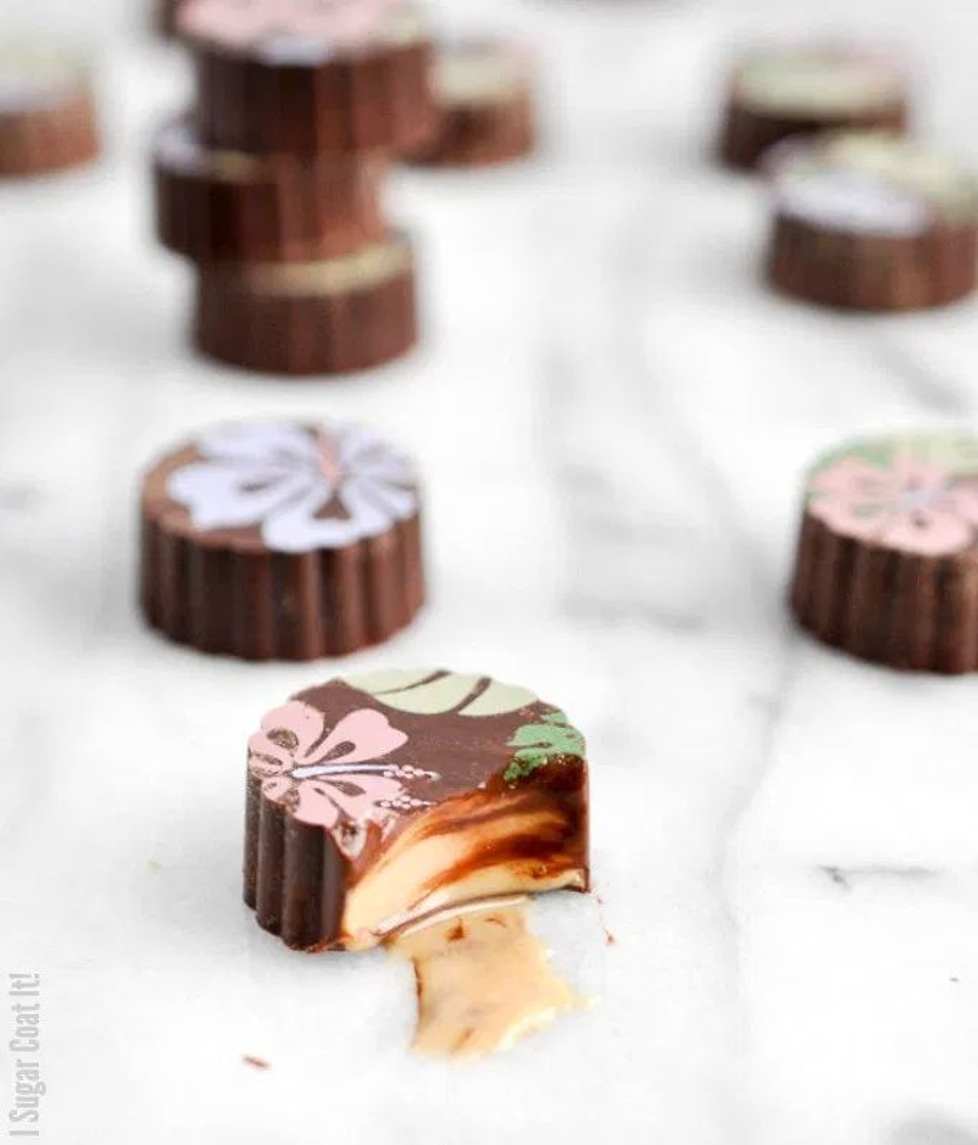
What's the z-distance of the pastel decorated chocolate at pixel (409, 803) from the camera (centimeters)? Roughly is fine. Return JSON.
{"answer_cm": 24}
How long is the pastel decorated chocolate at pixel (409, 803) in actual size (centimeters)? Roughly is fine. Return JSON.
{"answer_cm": 3}
